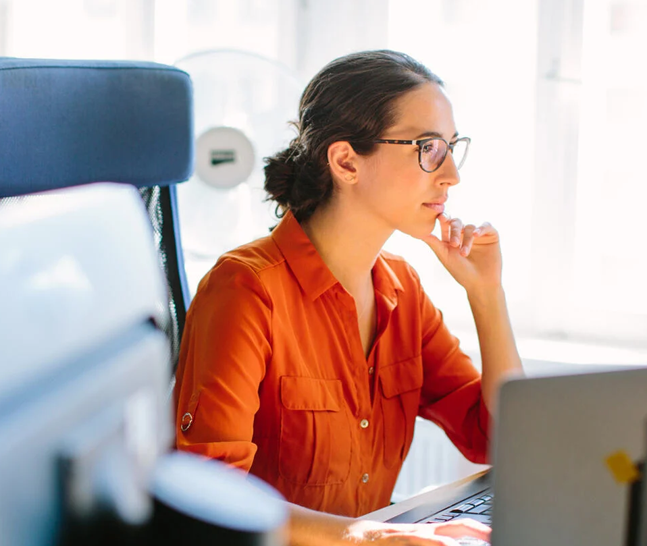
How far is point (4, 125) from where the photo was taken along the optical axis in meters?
1.29

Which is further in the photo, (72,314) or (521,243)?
(521,243)

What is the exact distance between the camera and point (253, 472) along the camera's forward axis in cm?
151

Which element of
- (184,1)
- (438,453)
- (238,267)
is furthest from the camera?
(184,1)

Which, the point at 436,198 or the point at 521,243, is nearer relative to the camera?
the point at 436,198

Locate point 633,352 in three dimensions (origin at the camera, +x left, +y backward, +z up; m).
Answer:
(-0.83, -2.47, -0.21)

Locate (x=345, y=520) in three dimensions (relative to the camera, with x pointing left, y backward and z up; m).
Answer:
(-0.03, -1.14, -0.30)

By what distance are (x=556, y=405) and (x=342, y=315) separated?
3.34 ft

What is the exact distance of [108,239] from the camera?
1.15 ft

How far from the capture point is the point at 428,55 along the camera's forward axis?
271cm

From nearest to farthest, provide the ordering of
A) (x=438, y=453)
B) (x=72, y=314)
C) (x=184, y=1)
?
(x=72, y=314) < (x=438, y=453) < (x=184, y=1)

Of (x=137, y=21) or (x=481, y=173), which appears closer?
(x=481, y=173)

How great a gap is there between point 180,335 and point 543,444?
1.15 meters

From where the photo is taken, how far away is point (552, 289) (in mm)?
2627

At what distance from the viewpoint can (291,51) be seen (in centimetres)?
292

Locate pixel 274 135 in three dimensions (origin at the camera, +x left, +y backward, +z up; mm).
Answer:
(119, -2287, 337)

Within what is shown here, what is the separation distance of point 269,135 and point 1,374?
2035 millimetres

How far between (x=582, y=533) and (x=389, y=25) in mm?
2334

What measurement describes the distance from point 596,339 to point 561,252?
26 cm

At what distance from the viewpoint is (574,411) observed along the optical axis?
591 millimetres

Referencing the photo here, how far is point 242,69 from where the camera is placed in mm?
2297

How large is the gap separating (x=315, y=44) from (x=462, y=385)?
149 cm

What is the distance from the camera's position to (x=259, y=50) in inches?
118
